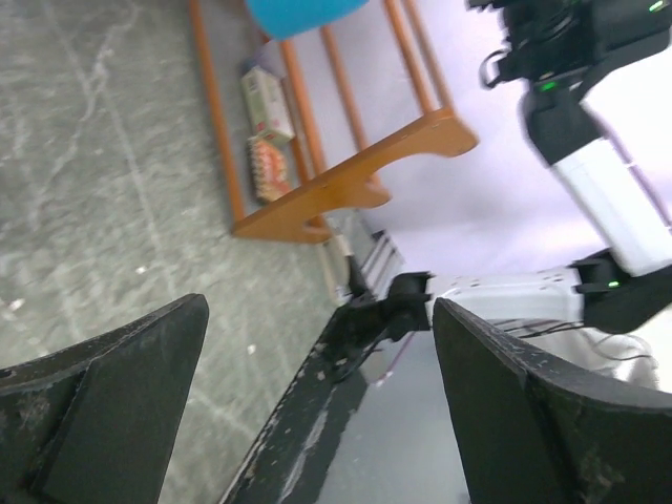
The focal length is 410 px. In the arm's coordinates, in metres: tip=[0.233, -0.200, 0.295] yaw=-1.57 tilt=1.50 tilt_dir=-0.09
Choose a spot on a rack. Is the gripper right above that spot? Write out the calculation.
Rack: pixel (351, 184)
Spot straight below the gripper: (38, 413)
Error right in the picture ≈ 0.171 m
Error up in the picture ≈ 0.259 m
Picture right, in the arm's axes = (cos(yaw), sin(yaw)) = (cos(-1.57), sin(-1.57)) = (0.001, -1.000)
Picture up, in the arm's axes = (-sin(yaw), cos(yaw)) = (1.000, 0.001)
Move = error right × picture right + error up × picture up = 0.171 × (0.001, -1.000) + 0.259 × (1.000, 0.001) = (0.259, -0.171) m
New position = tip + move = (0.233, -0.200) + (0.259, -0.171) = (0.492, -0.371) m
Distance to move = √(0.259² + (-0.171)²) = 0.310 m
Lined up (within 0.02 m)? 0.310 ≥ 0.02, so no
